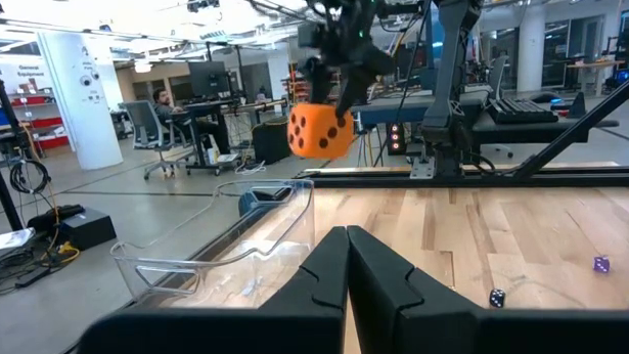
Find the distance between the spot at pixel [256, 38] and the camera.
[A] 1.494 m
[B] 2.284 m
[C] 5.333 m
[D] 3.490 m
[C]
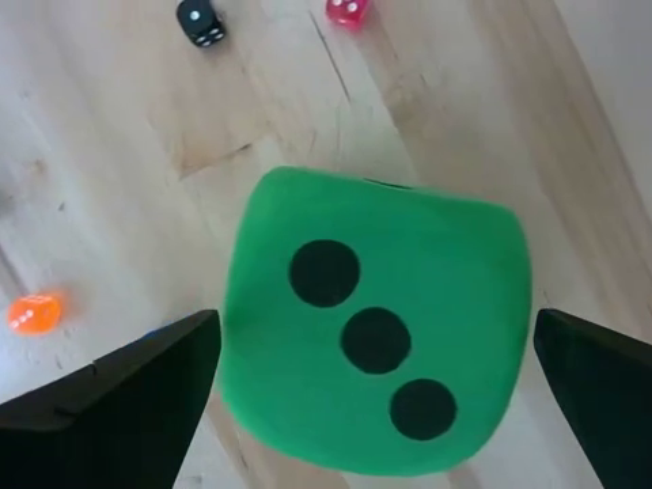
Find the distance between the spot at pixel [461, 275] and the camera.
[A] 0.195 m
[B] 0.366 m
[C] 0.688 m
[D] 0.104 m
[D]
